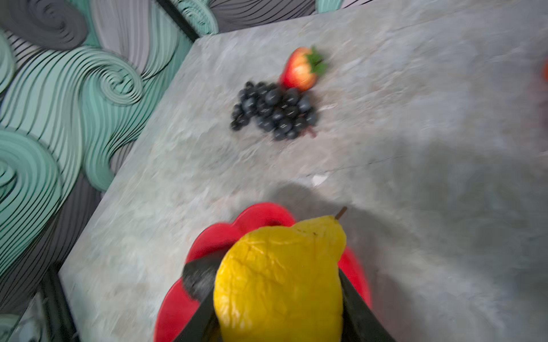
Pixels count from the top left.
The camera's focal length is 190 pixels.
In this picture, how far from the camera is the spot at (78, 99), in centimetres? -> Roughly 48.0 cm
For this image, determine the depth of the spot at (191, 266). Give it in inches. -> Roughly 8.7 in
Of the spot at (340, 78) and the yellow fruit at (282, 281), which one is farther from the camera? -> The spot at (340, 78)
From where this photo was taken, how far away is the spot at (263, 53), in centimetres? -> Roughly 42.2 cm
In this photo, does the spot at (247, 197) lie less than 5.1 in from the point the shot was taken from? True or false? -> False
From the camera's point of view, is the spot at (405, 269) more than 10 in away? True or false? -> False
